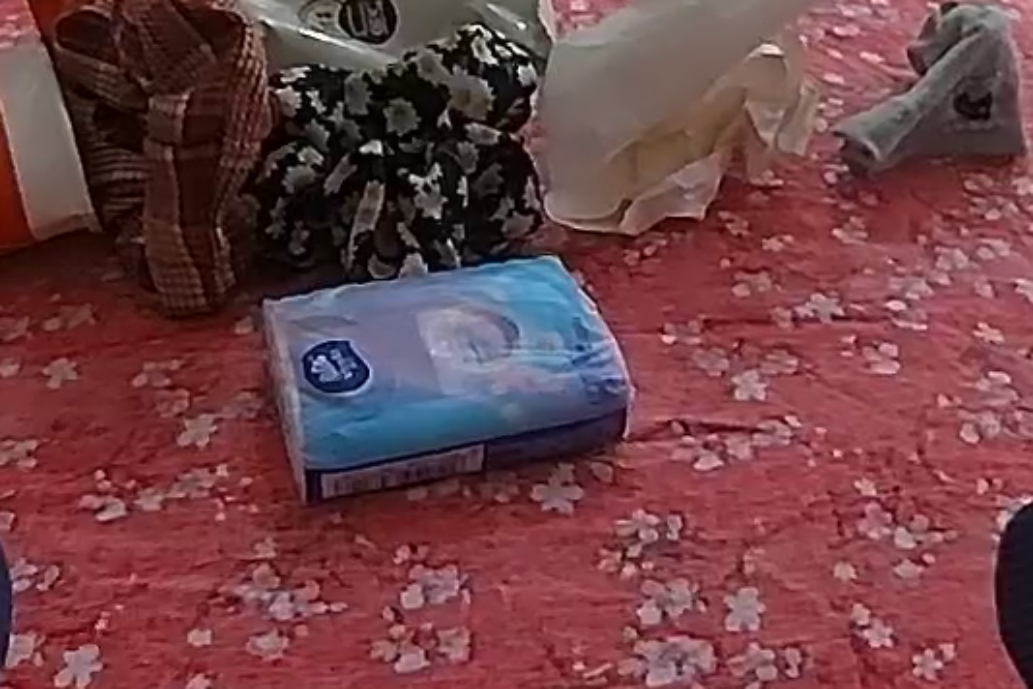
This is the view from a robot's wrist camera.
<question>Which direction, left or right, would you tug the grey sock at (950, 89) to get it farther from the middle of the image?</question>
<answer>right</answer>
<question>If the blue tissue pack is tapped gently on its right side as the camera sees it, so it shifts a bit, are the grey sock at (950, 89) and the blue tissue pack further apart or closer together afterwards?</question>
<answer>further apart</answer>
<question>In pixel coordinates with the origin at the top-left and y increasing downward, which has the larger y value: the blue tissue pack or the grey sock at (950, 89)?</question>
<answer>the blue tissue pack</answer>
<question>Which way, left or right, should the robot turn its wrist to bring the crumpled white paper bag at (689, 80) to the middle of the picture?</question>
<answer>right</answer>
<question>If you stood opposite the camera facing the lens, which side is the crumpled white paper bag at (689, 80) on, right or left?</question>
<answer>left</answer>
